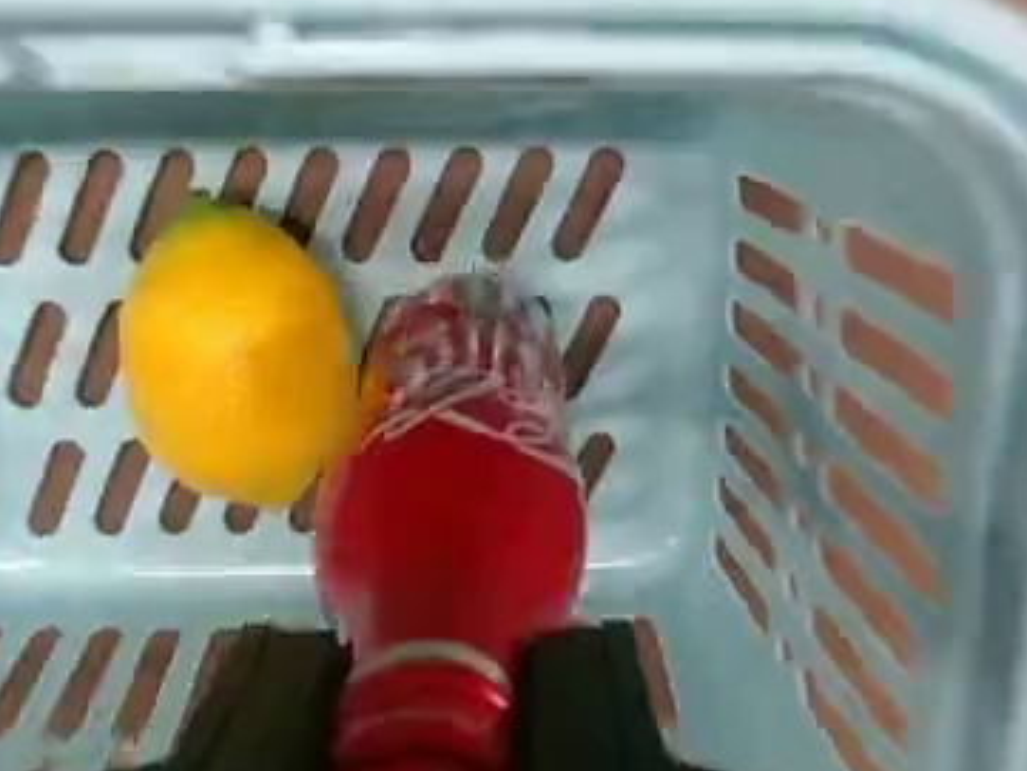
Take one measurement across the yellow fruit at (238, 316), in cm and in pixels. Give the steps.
Physical size ≈ 8.4 cm
Edge pixels: (238, 206), (238, 502)
Apparent size = 502 − 206 = 296 px
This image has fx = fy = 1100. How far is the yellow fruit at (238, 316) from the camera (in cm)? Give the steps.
Depth = focal length × physical size / apparent size = 1100 × 8.4 / 296 = 31.2 cm
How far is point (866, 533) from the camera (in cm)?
24.8
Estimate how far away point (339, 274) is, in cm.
34.6
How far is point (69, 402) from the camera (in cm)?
35.5
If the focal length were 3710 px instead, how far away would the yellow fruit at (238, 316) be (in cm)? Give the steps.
Depth = focal length × physical size / apparent size = 3710 × 8.4 / 296 = 105.3 cm
